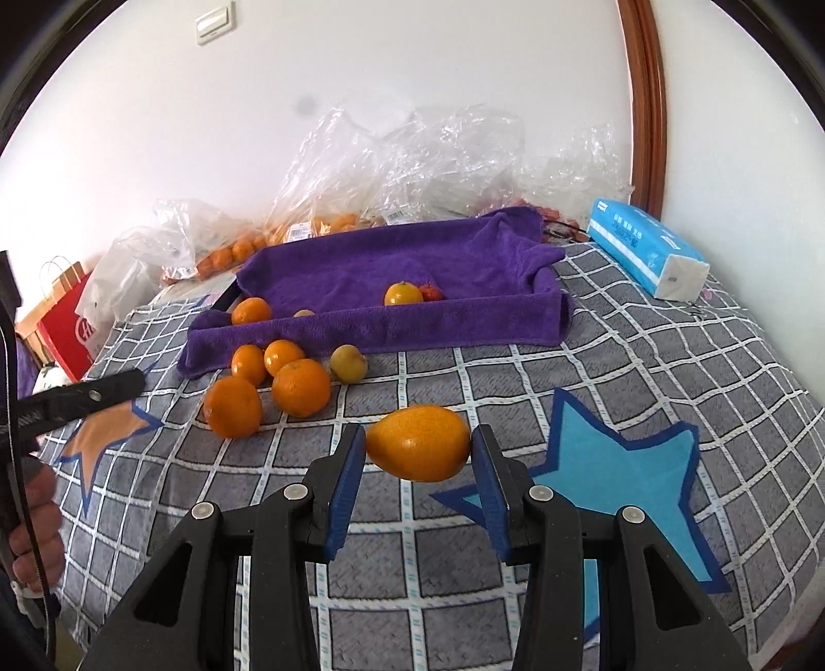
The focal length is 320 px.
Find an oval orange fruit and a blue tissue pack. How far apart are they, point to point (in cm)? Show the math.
Oval orange fruit: pixel (417, 442), depth ≈ 10.5 cm
Blue tissue pack: pixel (646, 255), depth ≈ 25.7 cm
Gap across the image ≈ 27.1 cm
Depth gap = 25.7 - 10.5 = 15.2 cm
Straight-line distance = √(gap across the image² + depth gap²) = √(27.1² + 15.2²) = 31.1 cm
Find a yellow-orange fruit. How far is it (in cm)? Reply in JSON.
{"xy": [403, 294], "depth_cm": 24.8}
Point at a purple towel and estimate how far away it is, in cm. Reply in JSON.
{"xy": [391, 320], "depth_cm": 23.1}
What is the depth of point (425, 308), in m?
0.228
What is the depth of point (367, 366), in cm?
22.4
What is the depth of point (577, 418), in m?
0.175
